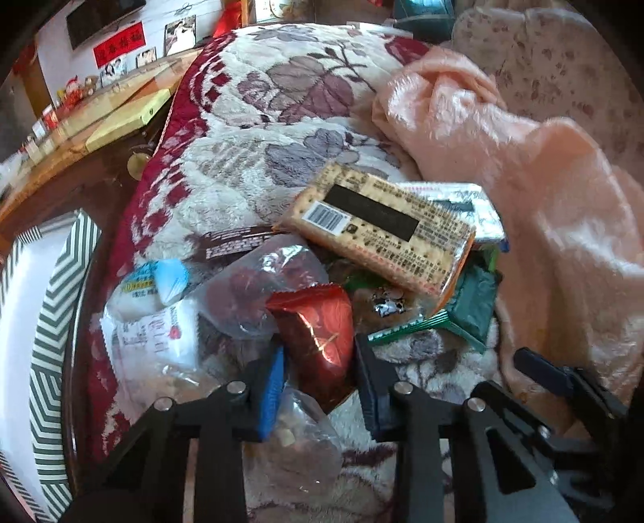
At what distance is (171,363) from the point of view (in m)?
0.11

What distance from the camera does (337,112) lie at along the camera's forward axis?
314mm

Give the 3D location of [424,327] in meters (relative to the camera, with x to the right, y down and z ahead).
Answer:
(0.065, 0.031, 0.139)

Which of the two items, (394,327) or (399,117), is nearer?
(394,327)

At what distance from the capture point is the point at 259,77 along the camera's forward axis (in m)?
0.27

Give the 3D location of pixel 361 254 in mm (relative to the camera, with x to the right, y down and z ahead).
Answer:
(24, -12, 133)

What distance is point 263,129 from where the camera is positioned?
0.26 m

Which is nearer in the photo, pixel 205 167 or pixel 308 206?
pixel 308 206

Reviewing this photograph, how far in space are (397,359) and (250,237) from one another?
0.417ft

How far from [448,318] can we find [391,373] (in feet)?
0.28

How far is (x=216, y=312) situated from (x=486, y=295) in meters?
0.19

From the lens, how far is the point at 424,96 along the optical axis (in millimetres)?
255

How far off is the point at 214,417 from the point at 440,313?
131mm

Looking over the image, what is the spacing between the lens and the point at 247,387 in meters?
0.08

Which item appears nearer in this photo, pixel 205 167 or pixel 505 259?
pixel 505 259

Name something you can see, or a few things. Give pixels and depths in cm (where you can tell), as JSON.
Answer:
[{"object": "chevron-striped box", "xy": [52, 322]}, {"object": "floral blanket", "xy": [258, 168], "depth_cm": 22.1}, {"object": "red foil snack packet", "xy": [318, 329], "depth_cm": 9.9}, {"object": "cracker pack", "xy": [381, 237], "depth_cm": 13.3}]

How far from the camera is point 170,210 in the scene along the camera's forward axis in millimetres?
196

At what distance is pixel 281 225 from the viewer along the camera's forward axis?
0.16m
